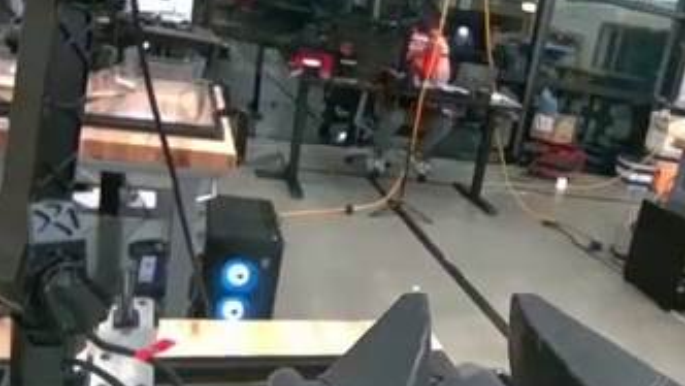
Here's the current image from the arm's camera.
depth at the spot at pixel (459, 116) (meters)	4.52
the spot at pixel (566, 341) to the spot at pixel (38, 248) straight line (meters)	0.51
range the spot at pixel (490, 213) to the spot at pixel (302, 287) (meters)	1.95
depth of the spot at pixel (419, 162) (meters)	4.71
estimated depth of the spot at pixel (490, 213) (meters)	4.47
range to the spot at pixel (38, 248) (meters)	0.52
